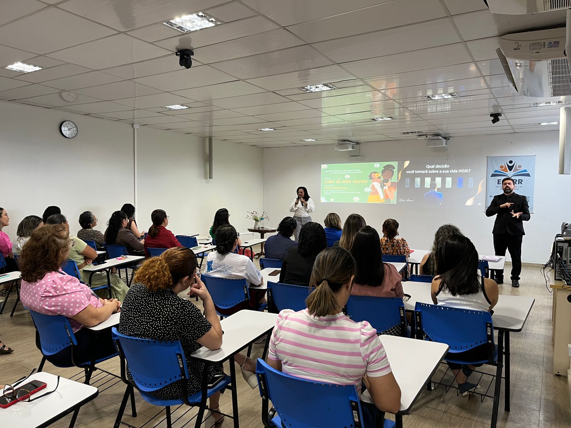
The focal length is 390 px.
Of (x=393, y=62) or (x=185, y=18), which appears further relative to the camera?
(x=393, y=62)

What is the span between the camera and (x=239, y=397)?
9.48ft

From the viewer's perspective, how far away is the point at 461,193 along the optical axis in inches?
353

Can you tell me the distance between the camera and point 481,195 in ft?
28.6

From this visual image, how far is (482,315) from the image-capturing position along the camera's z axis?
2.30 meters

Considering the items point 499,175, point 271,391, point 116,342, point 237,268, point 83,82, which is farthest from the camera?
point 499,175

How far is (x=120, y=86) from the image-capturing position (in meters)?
4.70

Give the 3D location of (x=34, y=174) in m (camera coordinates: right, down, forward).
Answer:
(-3.87, -0.61, 6.03)

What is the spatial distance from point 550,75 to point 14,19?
4.12m

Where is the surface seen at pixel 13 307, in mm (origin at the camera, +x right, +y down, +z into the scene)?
(-3605, 1235, 5176)

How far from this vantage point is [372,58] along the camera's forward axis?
3.64 metres

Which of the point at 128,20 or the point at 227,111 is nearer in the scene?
the point at 128,20

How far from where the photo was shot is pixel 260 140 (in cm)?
970

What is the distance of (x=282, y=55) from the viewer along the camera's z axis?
358 centimetres

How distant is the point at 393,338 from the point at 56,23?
3.20 metres

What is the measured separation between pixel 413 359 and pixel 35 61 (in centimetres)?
421

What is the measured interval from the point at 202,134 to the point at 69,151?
2981mm

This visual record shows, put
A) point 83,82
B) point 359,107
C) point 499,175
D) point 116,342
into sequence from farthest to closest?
point 499,175, point 359,107, point 83,82, point 116,342

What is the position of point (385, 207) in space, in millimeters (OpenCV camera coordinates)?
(2534, -167, 9867)

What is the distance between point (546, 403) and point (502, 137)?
273 inches

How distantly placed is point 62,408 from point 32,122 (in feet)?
19.2

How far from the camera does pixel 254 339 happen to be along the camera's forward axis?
6.90ft

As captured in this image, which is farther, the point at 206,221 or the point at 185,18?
the point at 206,221
